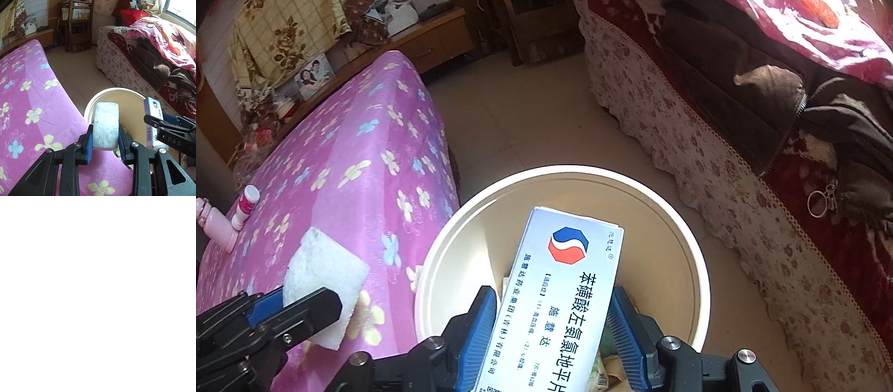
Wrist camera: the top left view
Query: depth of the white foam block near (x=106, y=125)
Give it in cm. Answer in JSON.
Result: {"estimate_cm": 10.1}
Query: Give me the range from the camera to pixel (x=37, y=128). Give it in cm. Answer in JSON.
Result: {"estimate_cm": 13.8}
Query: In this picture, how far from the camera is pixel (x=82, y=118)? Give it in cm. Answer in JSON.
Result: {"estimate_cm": 16.7}
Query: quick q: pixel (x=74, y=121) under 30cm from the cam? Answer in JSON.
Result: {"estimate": true}
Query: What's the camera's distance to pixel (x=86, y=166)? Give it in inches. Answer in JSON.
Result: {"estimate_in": 4.4}
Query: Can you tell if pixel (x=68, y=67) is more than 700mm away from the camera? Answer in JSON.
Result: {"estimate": true}
